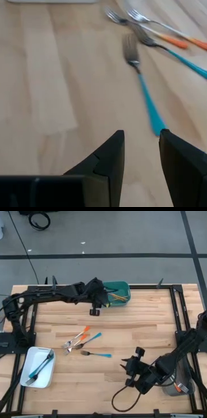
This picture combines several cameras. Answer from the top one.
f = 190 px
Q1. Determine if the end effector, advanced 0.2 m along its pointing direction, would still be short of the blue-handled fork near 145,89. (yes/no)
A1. no

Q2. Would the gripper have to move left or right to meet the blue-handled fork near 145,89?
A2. Right, judging by the image.

